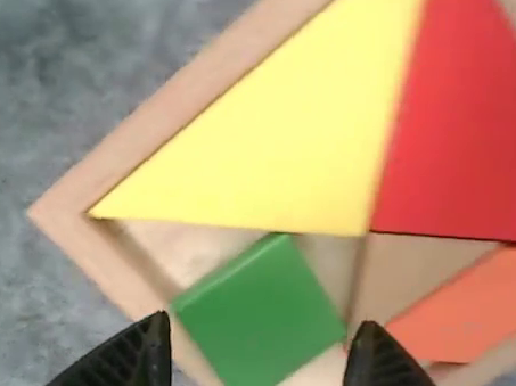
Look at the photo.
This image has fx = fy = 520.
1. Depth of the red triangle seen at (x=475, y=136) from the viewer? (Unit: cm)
12.2 centimetres from the camera.
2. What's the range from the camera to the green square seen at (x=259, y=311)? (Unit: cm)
13.8 centimetres.
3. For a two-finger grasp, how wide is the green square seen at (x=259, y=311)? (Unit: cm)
Close to 3.7 centimetres.
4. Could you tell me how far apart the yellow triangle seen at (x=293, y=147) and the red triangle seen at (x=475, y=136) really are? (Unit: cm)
Best guess: 4.2 centimetres.
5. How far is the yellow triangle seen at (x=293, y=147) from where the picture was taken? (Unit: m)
The depth is 0.123 metres.
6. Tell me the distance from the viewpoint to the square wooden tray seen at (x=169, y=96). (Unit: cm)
It's about 11.9 centimetres away.
